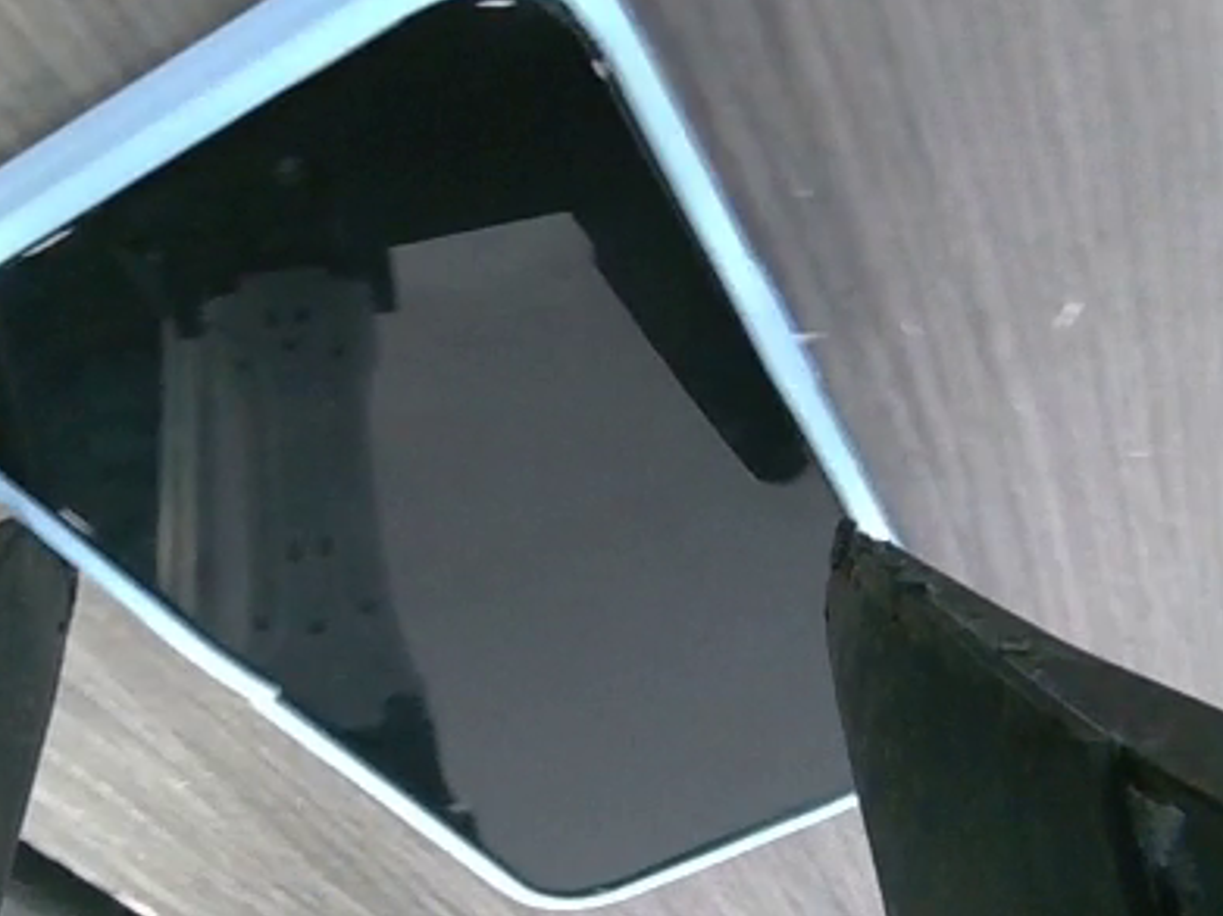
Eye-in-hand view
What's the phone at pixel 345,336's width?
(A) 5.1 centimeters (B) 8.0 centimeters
B
